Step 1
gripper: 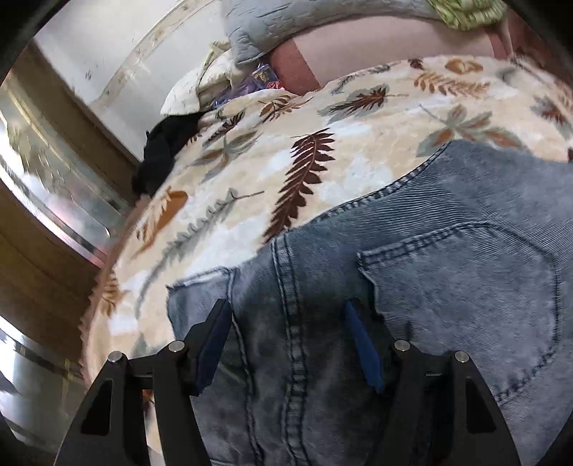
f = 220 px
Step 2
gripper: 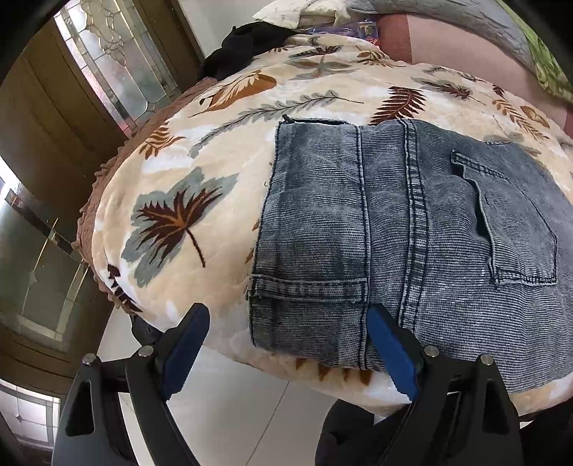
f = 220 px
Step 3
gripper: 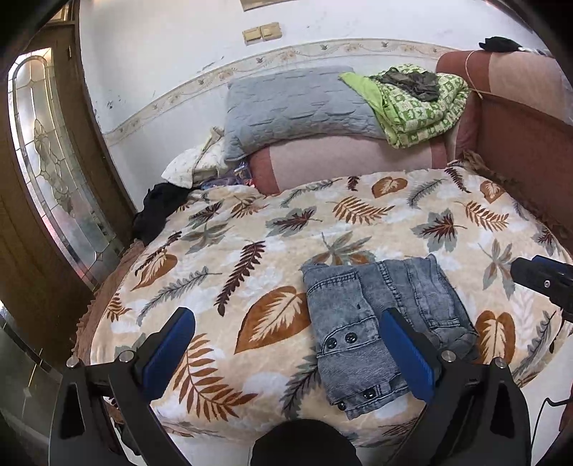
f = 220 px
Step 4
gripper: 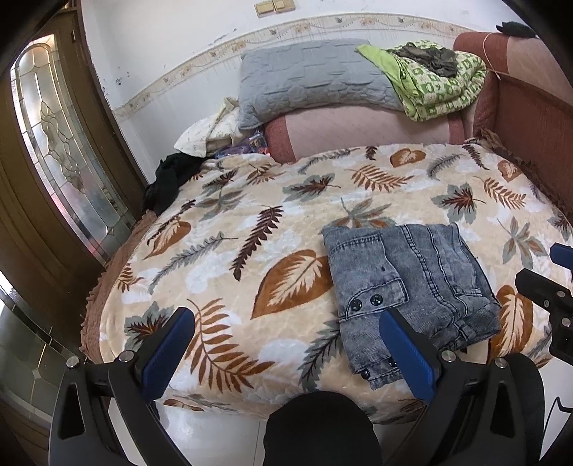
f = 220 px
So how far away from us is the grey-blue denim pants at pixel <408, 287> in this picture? 23 cm
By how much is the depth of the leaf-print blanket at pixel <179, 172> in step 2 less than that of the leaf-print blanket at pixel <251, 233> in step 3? 36 cm
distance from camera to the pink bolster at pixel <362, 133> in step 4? 67 cm
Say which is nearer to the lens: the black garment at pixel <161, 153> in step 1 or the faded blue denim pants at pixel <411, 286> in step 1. the faded blue denim pants
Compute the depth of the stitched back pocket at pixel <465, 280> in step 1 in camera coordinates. 8 cm
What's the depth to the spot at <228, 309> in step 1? 11 cm
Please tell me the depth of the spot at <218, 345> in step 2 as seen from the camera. 15 cm
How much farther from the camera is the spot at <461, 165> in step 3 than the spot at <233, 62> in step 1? 17 cm
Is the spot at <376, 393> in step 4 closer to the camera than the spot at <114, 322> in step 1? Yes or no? yes
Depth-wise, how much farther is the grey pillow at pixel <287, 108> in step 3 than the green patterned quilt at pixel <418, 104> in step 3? 16 cm
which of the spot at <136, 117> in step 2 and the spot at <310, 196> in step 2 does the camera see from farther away the spot at <136, 117> in step 2
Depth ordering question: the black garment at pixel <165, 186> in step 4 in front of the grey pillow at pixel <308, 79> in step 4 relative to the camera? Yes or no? no
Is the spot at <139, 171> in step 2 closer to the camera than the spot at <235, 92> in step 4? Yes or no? yes
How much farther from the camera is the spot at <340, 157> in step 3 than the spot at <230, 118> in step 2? 45 cm
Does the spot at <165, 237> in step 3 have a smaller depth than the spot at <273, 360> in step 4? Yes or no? no
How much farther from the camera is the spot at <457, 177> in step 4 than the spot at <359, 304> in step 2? 33 cm
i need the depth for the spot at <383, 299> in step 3 27 cm
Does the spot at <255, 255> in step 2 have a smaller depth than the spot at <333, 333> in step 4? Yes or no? yes
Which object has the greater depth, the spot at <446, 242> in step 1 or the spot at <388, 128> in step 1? the spot at <388, 128> in step 1
